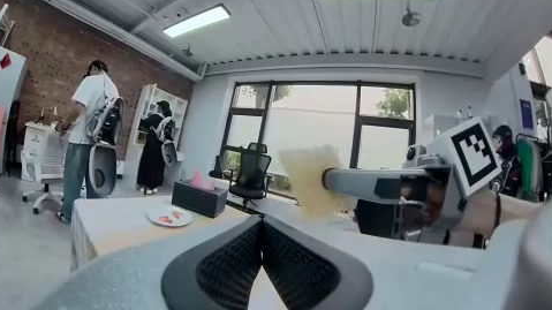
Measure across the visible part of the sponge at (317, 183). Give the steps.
Real size ≈ 8.0 cm
Edge pixels: (306, 148), (329, 217)
Size in the image = √((329 - 306)² + (217 - 148)²) = 73 px
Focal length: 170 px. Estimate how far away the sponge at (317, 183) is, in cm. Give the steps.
Distance = focal length · real size / size in the image = 170 · 8.0 / 73 = 18.6 cm
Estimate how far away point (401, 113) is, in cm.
243.0
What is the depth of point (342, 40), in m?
2.402
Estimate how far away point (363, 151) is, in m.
2.605
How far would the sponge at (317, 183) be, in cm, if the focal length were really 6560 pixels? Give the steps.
Distance = focal length · real size / size in the image = 6560 · 8.0 / 73 = 718.9 cm
